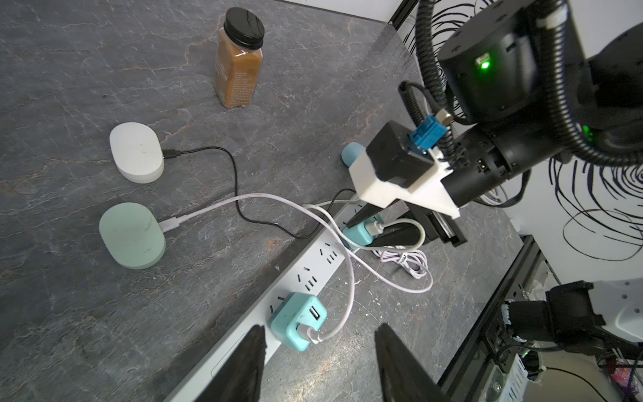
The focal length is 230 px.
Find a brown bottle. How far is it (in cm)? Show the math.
Location: (239, 56)
Edges: (217, 56), (262, 60)
Apparent span = √((262 - 217)² + (60 - 56)²) = 45 px
True span ≈ 5.4 cm
Distance from the camera = focal length × true span / apparent span = 230 × 5.4 / 45 = 27.6 cm
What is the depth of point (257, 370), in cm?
8.1
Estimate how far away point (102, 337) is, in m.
0.190
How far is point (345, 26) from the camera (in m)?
0.564
